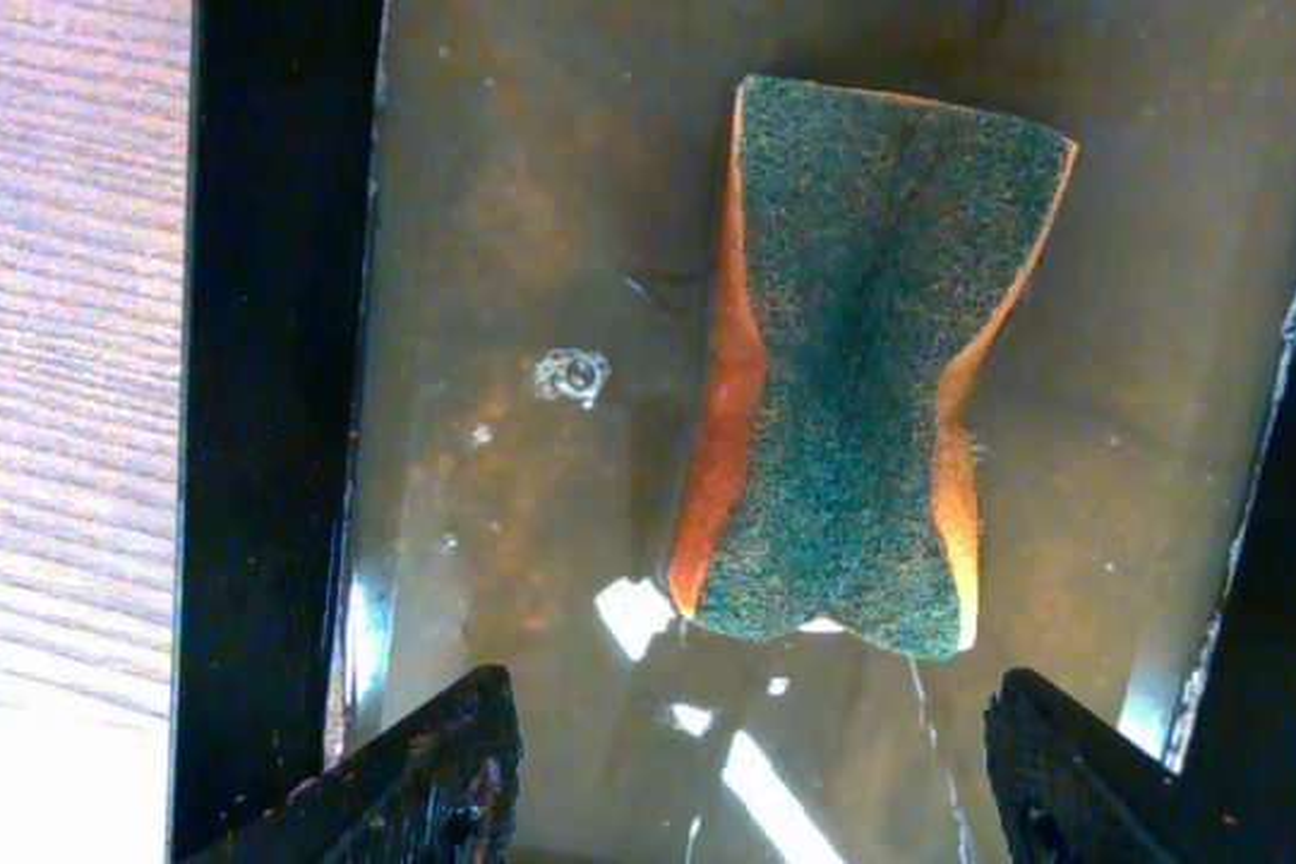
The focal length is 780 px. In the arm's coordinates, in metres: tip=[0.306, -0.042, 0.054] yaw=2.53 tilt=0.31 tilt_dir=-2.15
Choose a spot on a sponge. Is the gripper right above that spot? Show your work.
Sponge: at (855, 361)
Going straight down, the gripper lands at: (748, 637)
Error right in the picture ~ 0.015 m
Error up in the picture ~ 0.041 m
Picture right, in the arm's axes = (cos(yaw), sin(yaw)) = (cos(2.53), sin(2.53)) = (-0.819, 0.574)
Picture up, in the arm's axes = (-sin(yaw), cos(yaw)) = (-0.574, -0.819)
Move = error right * picture right + error up * picture up = 0.015 * (-0.819, 0.574) + 0.041 * (-0.574, -0.819) = (-0.036, -0.025) m
Goal = tip + move = (0.306, -0.042) + (-0.036, -0.025) = (0.270, -0.067) m
Length of the move = sqrt((-0.036)**2 + (-0.025)**2) = 0.044 m
Lined up (within 0.02 m)? 0.044 >= 0.02, so no
